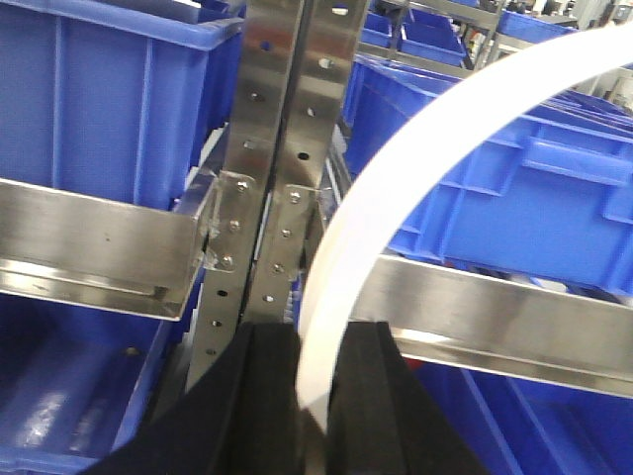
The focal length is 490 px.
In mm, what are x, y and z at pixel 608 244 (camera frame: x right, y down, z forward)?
(312, 29, 507)

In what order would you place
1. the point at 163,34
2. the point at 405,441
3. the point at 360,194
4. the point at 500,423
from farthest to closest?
the point at 500,423, the point at 163,34, the point at 360,194, the point at 405,441

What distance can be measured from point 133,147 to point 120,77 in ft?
0.185

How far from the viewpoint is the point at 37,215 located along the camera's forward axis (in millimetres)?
377

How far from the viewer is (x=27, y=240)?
38.6 cm

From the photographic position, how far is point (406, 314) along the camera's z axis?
42.8 cm

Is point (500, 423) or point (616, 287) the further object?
point (500, 423)

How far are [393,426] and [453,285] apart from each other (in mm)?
361

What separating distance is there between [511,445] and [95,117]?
38.06 inches

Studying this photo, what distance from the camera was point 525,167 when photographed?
47.3cm

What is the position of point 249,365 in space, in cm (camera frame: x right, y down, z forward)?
(-1.1, 2.9, 9.4)

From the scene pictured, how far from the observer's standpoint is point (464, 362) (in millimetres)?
450

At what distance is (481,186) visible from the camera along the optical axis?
47.7 centimetres

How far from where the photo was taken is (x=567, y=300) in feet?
1.418

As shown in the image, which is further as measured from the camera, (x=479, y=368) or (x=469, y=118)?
(x=479, y=368)

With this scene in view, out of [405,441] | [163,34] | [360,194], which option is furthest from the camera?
[163,34]

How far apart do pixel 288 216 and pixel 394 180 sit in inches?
17.95

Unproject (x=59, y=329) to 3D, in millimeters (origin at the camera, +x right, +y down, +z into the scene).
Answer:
(-505, 232, 1017)

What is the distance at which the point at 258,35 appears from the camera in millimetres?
453

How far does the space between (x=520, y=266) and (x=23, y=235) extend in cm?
46.3

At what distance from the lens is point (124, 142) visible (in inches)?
15.68

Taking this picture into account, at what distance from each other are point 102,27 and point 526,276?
1.557 feet
